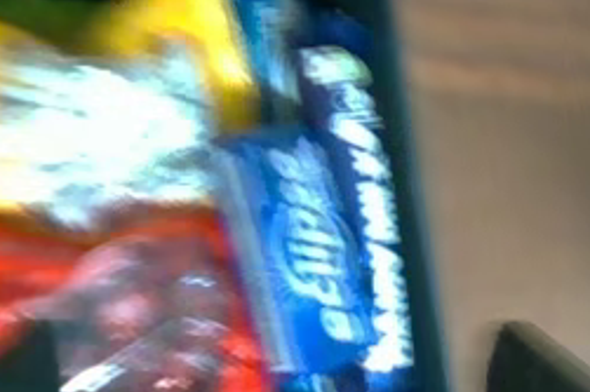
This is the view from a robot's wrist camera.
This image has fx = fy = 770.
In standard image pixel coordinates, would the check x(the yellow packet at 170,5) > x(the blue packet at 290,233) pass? no
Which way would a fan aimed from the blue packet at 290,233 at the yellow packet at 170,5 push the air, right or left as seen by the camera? left
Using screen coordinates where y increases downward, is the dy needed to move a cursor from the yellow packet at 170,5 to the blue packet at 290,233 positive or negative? positive
